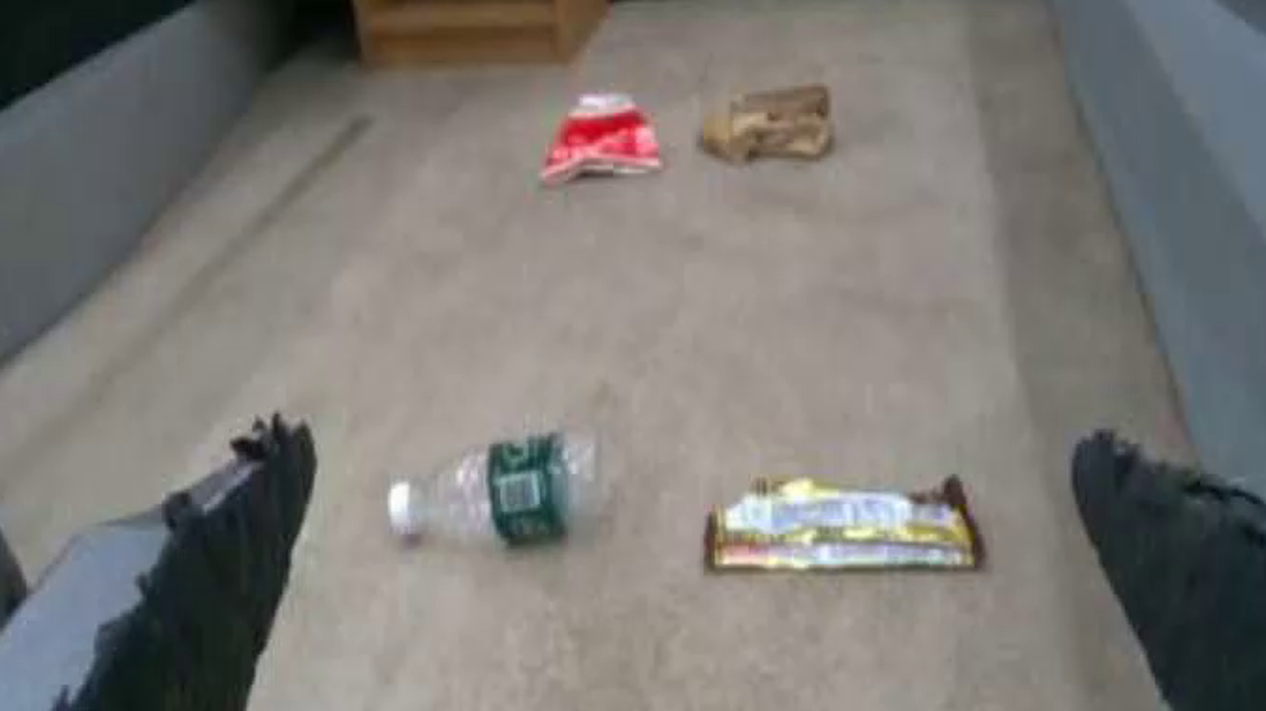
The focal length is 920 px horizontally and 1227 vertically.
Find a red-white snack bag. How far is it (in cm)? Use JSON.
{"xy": [604, 136], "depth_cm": 126.6}
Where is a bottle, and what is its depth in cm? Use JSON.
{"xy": [516, 493], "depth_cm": 72.6}
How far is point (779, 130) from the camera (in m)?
1.237
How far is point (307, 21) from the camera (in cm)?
193.6
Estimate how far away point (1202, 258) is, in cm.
71.1
